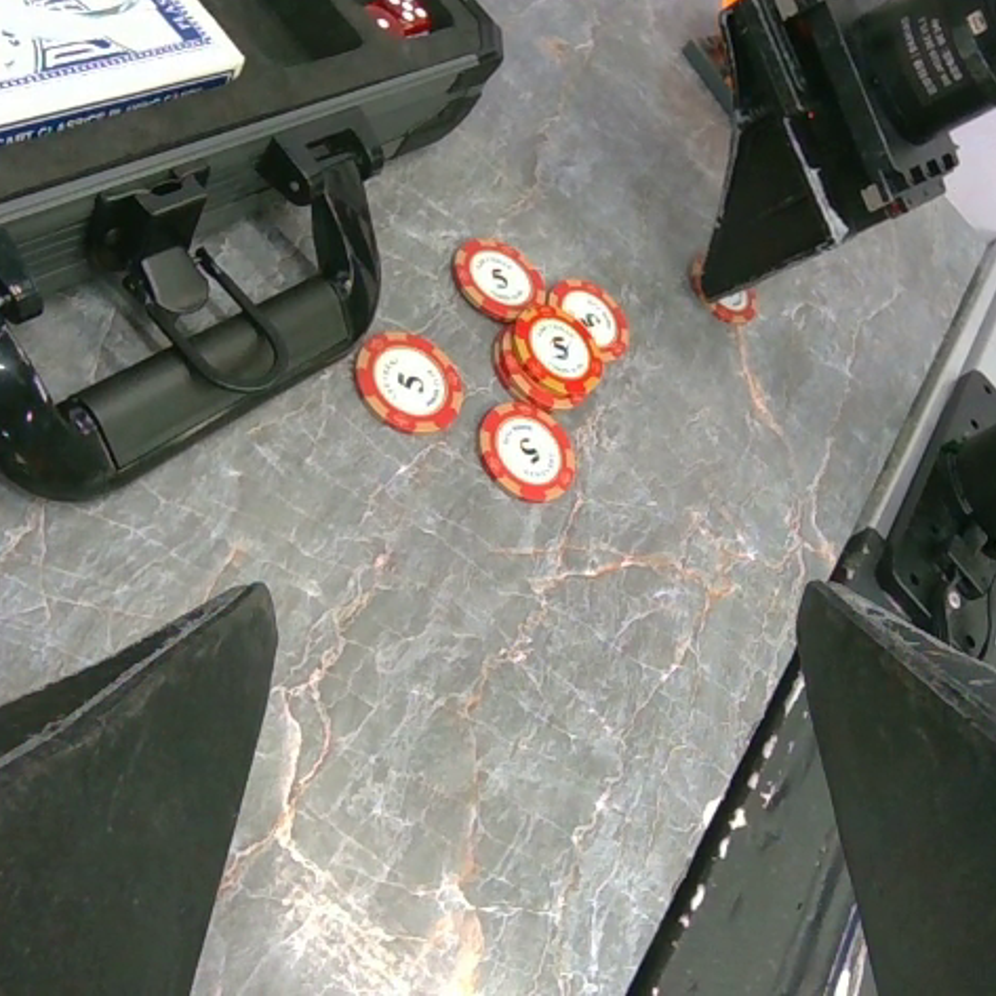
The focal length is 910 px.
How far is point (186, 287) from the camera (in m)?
0.256
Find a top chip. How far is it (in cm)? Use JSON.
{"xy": [498, 279], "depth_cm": 35.8}
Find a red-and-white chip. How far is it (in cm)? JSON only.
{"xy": [405, 373], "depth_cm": 31.6}
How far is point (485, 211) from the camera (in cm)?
37.7
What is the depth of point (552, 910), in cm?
26.6
